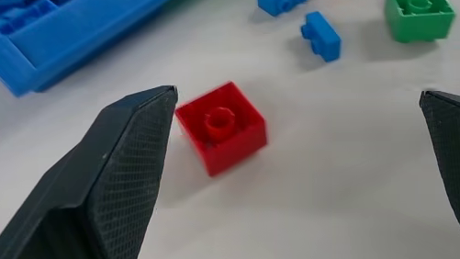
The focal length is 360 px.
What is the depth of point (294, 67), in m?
0.22
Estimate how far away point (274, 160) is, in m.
0.17
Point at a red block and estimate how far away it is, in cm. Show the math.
Pixel: (221, 122)
Opposite edges: (206, 94), (243, 159)
Span in the image = sqrt((243 - 206)^2 + (159 - 94)^2) = 75 px
Real span: about 3.7 cm
Distance from the camera = focal length * real span / span in the image = 360 * 3.7 / 75 = 17.8 cm
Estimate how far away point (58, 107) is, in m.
0.20
